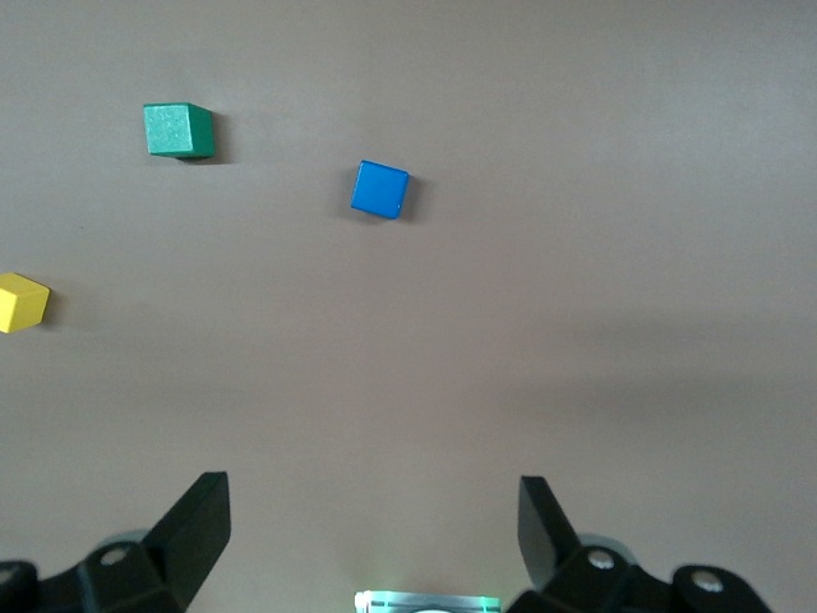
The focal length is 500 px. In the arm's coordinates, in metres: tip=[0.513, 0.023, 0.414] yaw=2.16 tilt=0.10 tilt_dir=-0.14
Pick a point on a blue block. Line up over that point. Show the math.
Blue block: at (378, 194)
Going straight down, the gripper lands at: (422, 291)
Offset right in the picture ≈ -0.040 m
Offset up in the picture ≈ 0.107 m
Picture right, in the arm's axes = (cos(yaw), sin(yaw)) = (cos(2.16), sin(2.16)) = (-0.556, 0.831)
Picture up, in the arm's axes = (-sin(yaw), cos(yaw)) = (-0.831, -0.556)
Move = offset right · picture right + offset up · picture up = -0.040 · (-0.556, 0.831) + 0.107 · (-0.831, -0.556) = (-0.067, -0.093) m
Goal = tip + move = (0.513, 0.023) + (-0.067, -0.093) = (0.446, -0.070) m
Length of the move = √((-0.067)² + (-0.093)²) = 0.115 m
Lined up already (within 0.02 m)? 0.115 ≥ 0.02, so no
